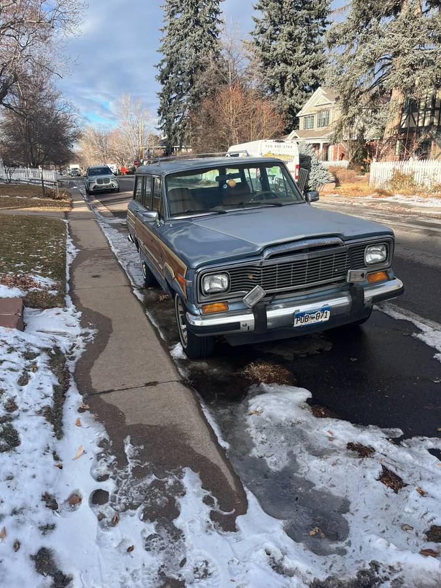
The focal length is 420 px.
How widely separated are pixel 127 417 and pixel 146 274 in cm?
386

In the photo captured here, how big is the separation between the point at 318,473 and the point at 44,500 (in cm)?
167

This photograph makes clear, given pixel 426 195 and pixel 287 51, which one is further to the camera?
pixel 287 51

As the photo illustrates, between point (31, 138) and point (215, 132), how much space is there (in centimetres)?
1681

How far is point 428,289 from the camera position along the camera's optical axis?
6.27 m

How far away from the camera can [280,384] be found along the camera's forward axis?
3805 mm

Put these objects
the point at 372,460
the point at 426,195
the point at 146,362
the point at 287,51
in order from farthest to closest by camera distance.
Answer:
the point at 287,51, the point at 426,195, the point at 146,362, the point at 372,460

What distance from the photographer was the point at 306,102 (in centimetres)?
4641

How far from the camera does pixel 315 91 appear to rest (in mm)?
45312

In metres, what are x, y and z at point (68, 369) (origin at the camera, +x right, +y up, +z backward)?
(-1.50, -0.74, -4.15)

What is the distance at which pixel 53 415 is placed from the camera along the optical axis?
129 inches

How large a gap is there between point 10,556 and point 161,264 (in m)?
3.31

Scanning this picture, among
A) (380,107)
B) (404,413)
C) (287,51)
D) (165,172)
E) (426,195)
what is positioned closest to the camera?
(404,413)

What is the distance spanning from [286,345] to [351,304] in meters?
1.09

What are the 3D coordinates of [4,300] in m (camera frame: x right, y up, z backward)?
(-2.74, -0.08, -5.34)

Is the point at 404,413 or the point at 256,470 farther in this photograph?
the point at 404,413

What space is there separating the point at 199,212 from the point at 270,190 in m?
0.98

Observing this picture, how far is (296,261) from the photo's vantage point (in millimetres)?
3582

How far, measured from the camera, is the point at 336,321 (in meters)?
3.83

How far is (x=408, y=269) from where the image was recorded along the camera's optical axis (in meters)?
7.36

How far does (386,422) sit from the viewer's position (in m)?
3.17

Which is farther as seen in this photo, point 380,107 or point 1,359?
point 380,107

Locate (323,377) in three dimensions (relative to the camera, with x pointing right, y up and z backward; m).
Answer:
(0.95, -0.78, -3.92)
